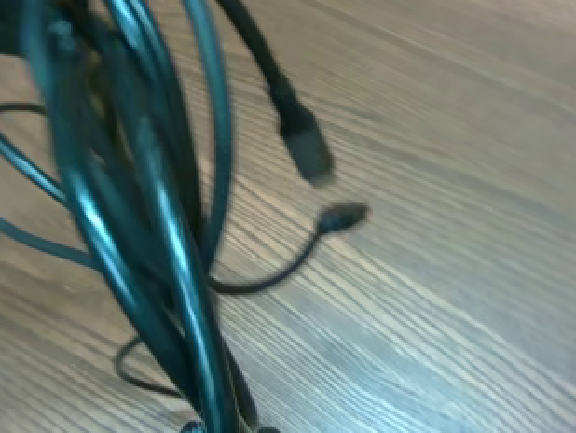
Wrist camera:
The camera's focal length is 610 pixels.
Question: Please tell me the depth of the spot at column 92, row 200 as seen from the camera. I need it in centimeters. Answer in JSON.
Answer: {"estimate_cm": 9.7}

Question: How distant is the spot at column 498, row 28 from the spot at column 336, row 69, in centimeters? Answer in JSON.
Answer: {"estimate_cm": 16.4}

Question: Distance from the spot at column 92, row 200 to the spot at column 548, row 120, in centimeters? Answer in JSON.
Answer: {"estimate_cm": 51.9}

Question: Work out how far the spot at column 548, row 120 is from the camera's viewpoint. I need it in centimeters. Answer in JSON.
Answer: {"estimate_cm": 54.1}

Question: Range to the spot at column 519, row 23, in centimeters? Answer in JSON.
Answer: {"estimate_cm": 60.1}

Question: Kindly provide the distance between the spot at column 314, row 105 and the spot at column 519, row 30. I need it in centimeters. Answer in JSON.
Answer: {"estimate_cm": 21.6}

